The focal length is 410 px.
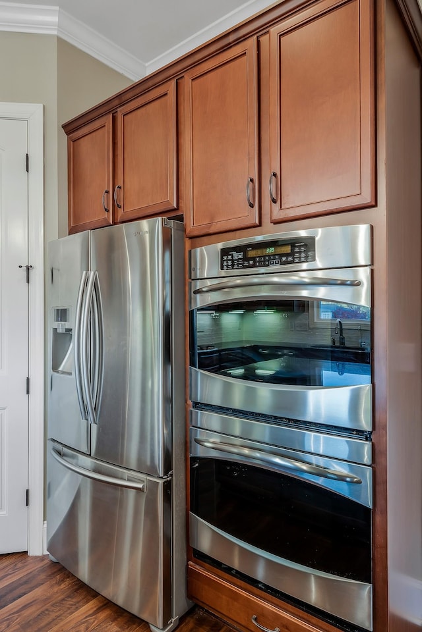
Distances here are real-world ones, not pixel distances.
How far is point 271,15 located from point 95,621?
257 centimetres

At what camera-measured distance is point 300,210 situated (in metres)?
1.45

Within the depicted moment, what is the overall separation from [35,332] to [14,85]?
144 centimetres

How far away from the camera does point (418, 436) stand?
5.37 ft

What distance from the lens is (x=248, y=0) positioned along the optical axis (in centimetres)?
224

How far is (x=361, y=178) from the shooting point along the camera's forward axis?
1.31 m

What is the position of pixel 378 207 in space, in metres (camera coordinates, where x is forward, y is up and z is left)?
(1.30, 0.35, -0.53)

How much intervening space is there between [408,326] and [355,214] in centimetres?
49

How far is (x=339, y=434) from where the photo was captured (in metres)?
1.35

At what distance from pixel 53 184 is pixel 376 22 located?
72.5 inches

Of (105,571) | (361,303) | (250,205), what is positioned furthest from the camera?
(105,571)

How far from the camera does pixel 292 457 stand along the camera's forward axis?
1457 mm

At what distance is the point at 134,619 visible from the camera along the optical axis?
1815 mm

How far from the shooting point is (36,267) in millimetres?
2389

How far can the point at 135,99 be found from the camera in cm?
201

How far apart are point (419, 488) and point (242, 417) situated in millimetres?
806

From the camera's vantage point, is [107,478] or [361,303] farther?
[107,478]

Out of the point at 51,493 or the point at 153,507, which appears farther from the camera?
the point at 51,493

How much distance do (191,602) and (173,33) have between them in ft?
10.2

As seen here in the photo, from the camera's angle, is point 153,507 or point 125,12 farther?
point 125,12

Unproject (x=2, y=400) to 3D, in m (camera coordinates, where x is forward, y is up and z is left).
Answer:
(2.34, -0.49, 1.20)

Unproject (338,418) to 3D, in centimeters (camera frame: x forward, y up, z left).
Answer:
(134, -34, -42)

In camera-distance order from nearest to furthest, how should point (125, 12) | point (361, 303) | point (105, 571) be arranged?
1. point (361, 303)
2. point (105, 571)
3. point (125, 12)
